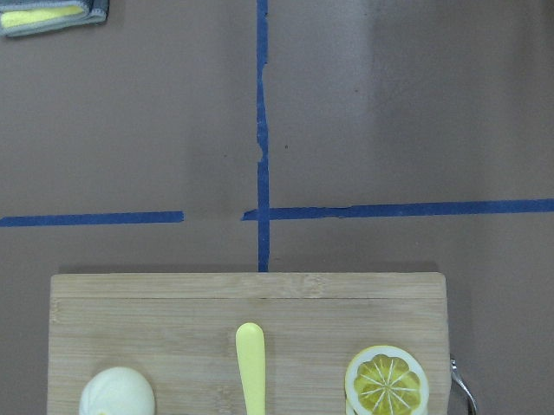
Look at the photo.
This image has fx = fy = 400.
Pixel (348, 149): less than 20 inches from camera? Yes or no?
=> yes
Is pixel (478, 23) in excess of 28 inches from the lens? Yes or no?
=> no
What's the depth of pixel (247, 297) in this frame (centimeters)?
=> around 32.2 centimeters
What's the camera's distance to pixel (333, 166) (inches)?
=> around 13.1 inches
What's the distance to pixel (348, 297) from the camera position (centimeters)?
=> around 30.8 centimeters
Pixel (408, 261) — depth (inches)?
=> around 12.5 inches
